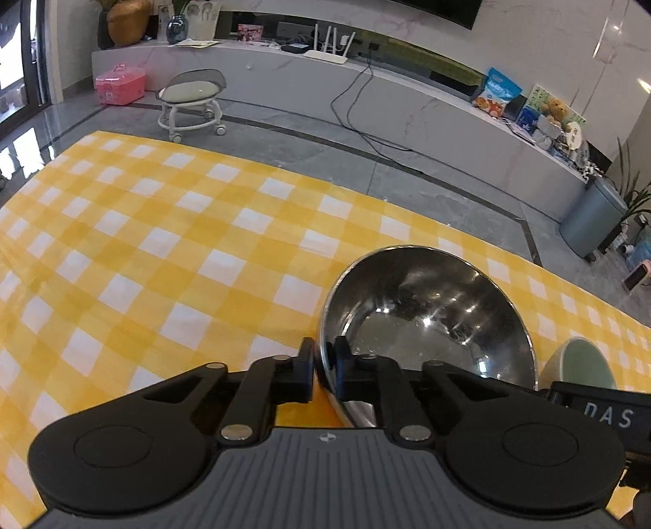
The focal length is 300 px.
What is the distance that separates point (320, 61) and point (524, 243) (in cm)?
117.1

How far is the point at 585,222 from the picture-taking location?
3.558 feet

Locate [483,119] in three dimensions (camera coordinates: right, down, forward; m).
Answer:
(0.698, -0.678, 1.102)

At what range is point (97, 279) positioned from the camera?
0.596ft

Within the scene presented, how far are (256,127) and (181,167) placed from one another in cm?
103.9

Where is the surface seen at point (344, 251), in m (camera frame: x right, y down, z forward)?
(0.015, -0.017, 0.251)

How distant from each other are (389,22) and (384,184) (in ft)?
2.88

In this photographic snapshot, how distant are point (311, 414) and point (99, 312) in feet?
0.53

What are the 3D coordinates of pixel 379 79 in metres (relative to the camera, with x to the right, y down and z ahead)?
(0.226, -0.826, 1.108)

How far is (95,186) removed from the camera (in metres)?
0.24

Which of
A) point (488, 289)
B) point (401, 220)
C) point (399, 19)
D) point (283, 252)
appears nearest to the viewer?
point (488, 289)

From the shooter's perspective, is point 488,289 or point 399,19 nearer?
point 488,289

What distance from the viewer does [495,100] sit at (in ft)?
3.80

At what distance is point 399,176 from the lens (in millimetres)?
1140

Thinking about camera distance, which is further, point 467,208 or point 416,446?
point 467,208

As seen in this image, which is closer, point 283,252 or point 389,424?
point 389,424

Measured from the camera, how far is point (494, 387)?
74 mm

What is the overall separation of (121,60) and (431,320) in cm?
207.8

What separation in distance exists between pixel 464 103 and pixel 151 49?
1674mm

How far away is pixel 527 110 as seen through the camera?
3.787ft

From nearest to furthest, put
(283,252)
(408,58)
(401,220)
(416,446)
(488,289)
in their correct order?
(416,446) < (488,289) < (283,252) < (401,220) < (408,58)

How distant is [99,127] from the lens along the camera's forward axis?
1.03 m

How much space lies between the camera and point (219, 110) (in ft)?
3.37
